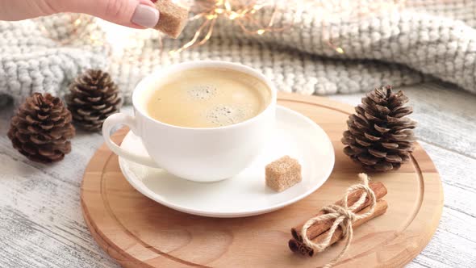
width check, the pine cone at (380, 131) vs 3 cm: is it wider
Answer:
yes
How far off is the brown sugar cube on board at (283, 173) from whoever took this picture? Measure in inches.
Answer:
22.4 in
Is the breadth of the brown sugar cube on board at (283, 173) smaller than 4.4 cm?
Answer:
yes
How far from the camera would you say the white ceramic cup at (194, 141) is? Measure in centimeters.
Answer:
54.7 cm
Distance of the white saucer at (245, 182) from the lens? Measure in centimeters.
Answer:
58.9 cm
